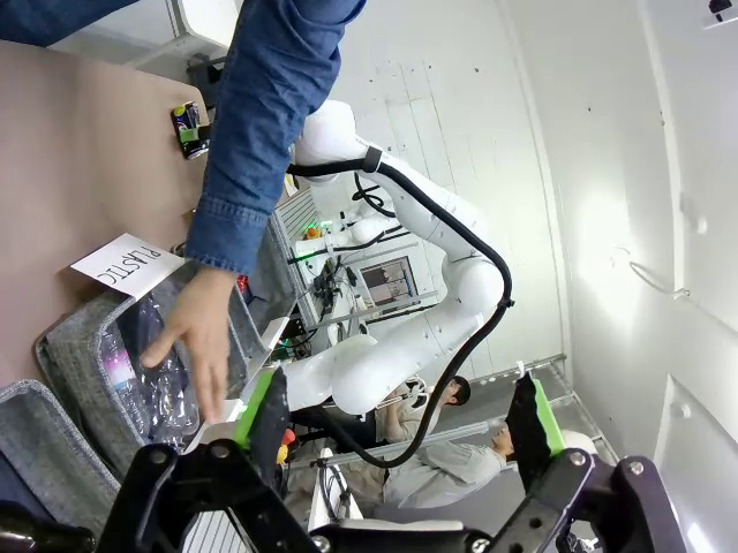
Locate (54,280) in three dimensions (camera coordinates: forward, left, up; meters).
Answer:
(0.376, 0.352, 0.002)

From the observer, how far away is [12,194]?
1.059ft

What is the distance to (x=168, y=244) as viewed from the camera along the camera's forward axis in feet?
2.12

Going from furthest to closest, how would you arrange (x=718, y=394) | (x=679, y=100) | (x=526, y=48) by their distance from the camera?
(x=526, y=48) → (x=718, y=394) → (x=679, y=100)

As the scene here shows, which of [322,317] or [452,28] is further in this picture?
[452,28]

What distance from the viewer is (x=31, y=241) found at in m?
0.35

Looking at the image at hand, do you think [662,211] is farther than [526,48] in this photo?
No

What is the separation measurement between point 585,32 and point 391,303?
221.8 centimetres

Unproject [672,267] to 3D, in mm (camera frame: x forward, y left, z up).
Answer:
(1864, -1659, 80)

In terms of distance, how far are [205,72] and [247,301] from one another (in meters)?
2.76

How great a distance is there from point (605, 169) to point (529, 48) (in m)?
1.20

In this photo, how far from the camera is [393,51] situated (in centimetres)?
310.0

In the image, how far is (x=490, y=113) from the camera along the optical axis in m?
3.20

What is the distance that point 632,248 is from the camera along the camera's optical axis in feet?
7.43

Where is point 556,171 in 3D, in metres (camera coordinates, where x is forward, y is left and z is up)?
(3.105, -1.529, 0.911)

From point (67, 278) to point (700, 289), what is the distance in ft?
7.85

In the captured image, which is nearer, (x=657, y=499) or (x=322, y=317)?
(x=657, y=499)

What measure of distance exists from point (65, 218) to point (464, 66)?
3.38 metres

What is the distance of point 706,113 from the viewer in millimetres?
1273

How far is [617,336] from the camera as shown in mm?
2724

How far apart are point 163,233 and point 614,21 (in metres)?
2.33

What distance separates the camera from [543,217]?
345.5 centimetres

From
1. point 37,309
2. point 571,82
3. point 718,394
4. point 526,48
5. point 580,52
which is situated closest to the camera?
point 37,309
